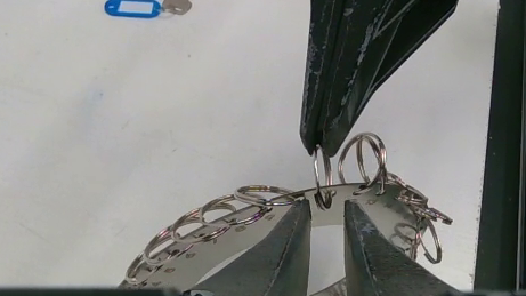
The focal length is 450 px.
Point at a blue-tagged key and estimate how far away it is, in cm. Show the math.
Location: (128, 7)
Edge pixels: (104, 6), (160, 9)
Size in pixels = √((160 − 104)² + (9 − 6)²) = 56 px
Actual size ≈ 4.8 cm
Distance from the camera = focal length × actual size ÷ size in pixels = 450 × 4.8 ÷ 56 = 38.6 cm
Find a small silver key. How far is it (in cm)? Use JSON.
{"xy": [179, 4], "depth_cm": 41.1}
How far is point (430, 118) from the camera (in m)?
0.372
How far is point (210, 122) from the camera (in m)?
0.338
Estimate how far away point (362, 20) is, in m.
0.124
